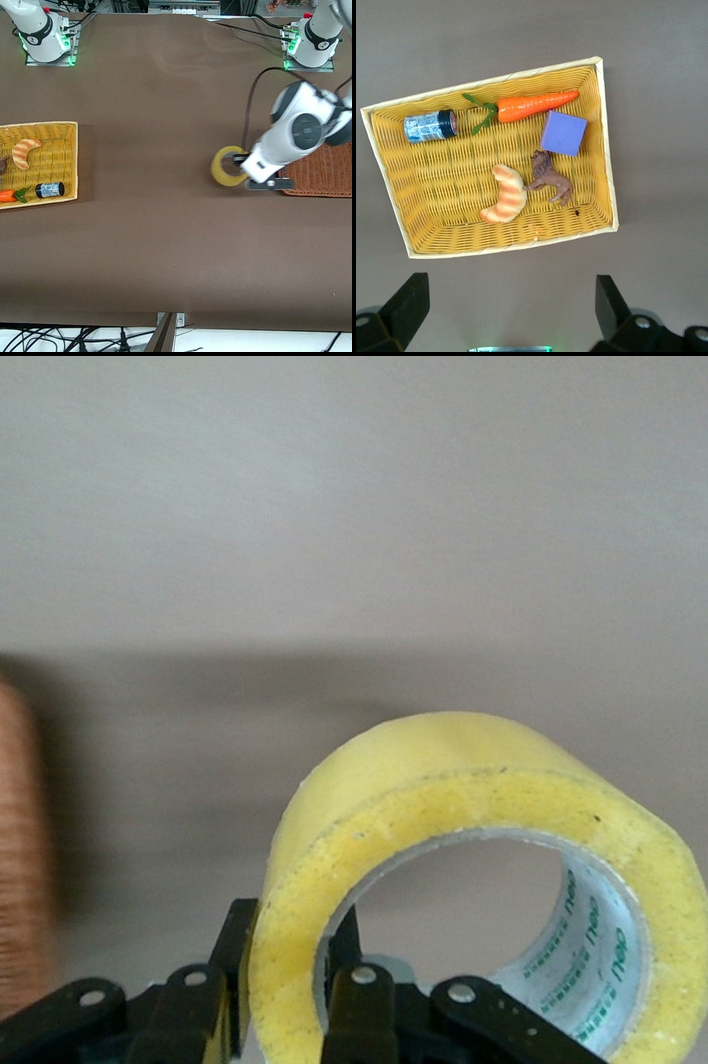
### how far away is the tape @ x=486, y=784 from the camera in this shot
~0.123 metres

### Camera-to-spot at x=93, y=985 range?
~0.109 metres

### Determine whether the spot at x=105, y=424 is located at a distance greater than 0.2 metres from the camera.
yes

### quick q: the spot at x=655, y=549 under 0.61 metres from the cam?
yes

